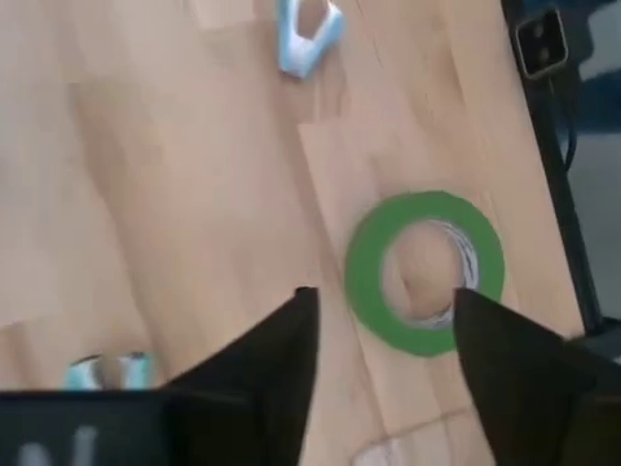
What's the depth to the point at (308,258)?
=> 312 millimetres
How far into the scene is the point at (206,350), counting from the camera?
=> 302 millimetres
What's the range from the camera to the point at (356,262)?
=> 295 millimetres
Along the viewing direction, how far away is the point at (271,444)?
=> 65 millimetres
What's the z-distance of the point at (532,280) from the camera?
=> 339 millimetres
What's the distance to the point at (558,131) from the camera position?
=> 336 millimetres
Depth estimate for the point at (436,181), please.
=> 327 millimetres
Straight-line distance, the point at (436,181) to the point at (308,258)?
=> 119 millimetres
